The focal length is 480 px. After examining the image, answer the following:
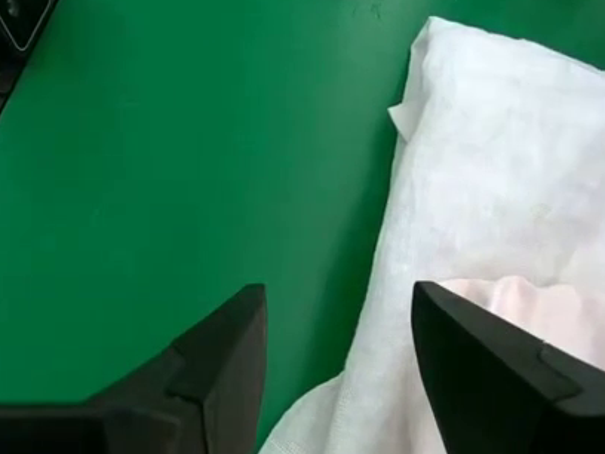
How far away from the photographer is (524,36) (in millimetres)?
343

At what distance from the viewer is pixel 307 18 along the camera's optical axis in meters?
0.306

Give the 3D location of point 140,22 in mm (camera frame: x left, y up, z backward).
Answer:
(95, 119, -279)

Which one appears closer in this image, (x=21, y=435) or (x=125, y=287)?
(x=21, y=435)

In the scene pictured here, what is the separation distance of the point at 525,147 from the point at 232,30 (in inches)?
7.05

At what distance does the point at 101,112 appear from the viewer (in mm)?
252

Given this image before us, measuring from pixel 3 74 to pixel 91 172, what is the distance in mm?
72

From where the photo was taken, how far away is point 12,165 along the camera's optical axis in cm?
23.1

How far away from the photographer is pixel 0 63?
247 mm

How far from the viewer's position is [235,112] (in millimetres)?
269

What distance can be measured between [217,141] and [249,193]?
0.114ft

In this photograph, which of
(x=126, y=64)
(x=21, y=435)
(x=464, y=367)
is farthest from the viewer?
(x=126, y=64)

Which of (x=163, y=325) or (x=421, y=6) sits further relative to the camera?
(x=421, y=6)

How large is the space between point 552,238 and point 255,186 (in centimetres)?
14.3

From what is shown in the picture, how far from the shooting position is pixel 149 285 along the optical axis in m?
0.223

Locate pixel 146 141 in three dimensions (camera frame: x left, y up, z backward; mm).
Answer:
(82, 45, -251)

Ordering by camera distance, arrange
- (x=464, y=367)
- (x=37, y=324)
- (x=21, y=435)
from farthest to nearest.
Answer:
(x=37, y=324)
(x=464, y=367)
(x=21, y=435)

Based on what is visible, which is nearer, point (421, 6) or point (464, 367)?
point (464, 367)

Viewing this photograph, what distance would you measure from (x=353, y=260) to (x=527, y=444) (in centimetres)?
18.4

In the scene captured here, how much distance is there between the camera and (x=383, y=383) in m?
0.188

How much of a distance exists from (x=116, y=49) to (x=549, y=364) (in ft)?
0.889

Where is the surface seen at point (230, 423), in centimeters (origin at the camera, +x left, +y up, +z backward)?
(1.2, -3.2, -7.7)

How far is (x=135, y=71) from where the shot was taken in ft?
0.872
